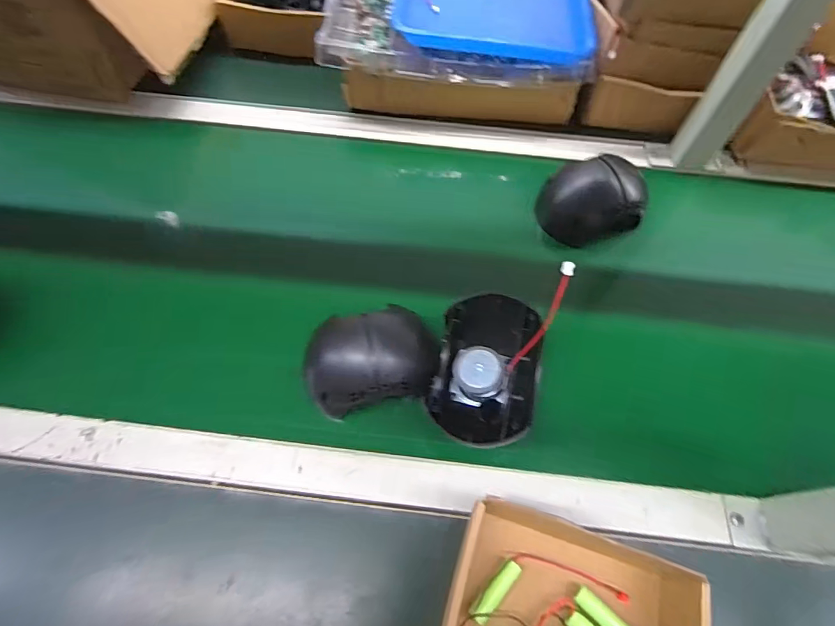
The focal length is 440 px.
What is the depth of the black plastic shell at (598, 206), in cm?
50.3
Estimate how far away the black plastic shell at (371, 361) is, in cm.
39.6
